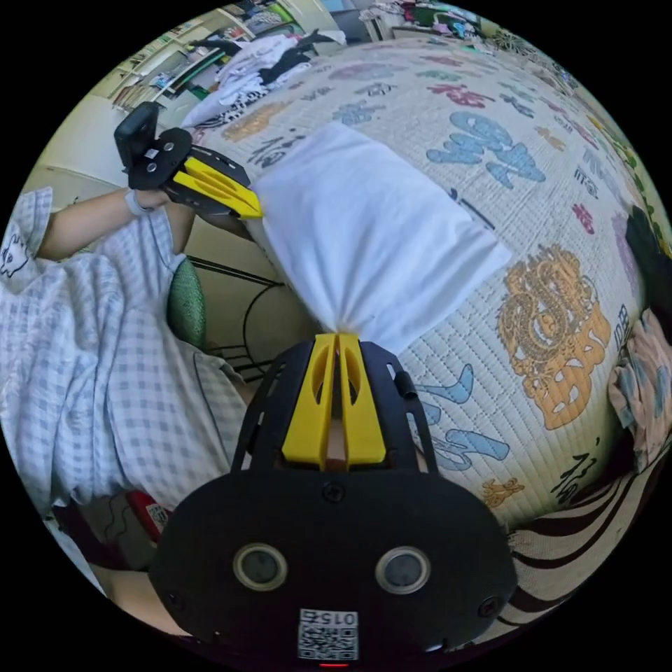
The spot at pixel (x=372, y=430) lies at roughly 0.066 m from the camera.
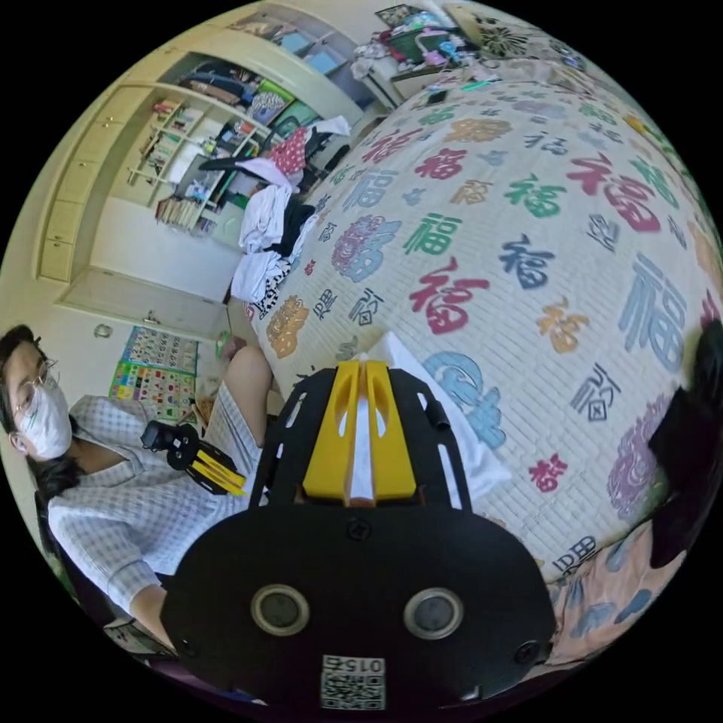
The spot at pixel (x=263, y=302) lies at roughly 0.618 m from the camera.
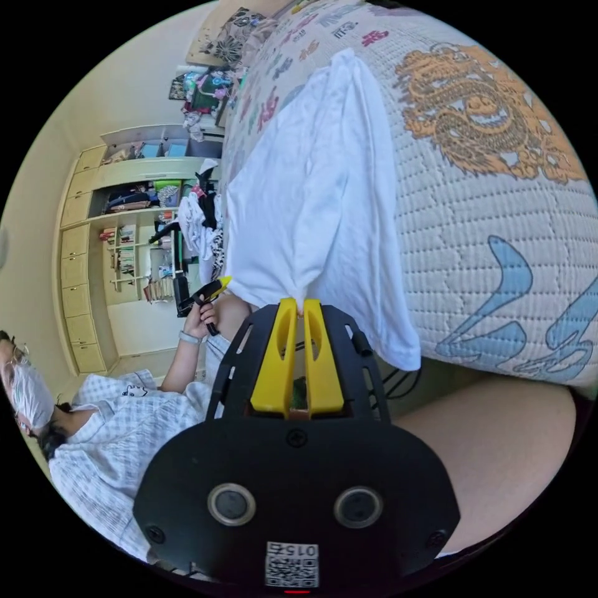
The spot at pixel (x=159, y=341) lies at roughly 2.211 m from the camera.
